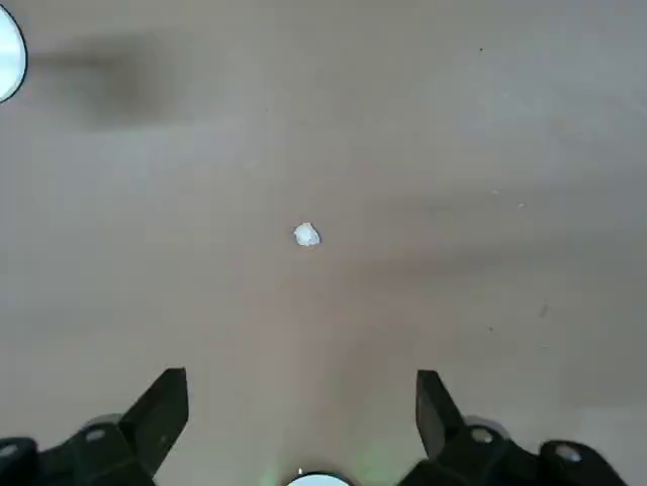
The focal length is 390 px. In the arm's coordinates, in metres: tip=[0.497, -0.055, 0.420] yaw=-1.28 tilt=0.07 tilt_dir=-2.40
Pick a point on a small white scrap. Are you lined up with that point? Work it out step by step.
Small white scrap: pixel (306, 237)
Spot straight below the gripper: (315, 229)
Gap right in the picture ~ -0.013 m
Gap up in the picture ~ -0.012 m
Picture right, in the arm's axes = (cos(yaw), sin(yaw)) = (cos(-1.28), sin(-1.28)) = (0.287, -0.958)
Picture up, in the arm's axes = (-sin(yaw), cos(yaw)) = (0.958, 0.287)
Move = gap right * picture right + gap up * picture up = -0.013 * (0.287, -0.958) + (-0.012) * (0.958, 0.287) = (-0.015, 0.009) m
Goal = tip + move = (0.497, -0.055) + (-0.015, 0.009) = (0.482, -0.046) m
Distance to move = sqrt((-0.015)**2 + 0.009**2) = 0.017 m
Lined up (within 0.02 m)? 0.017 < 0.02, so yes
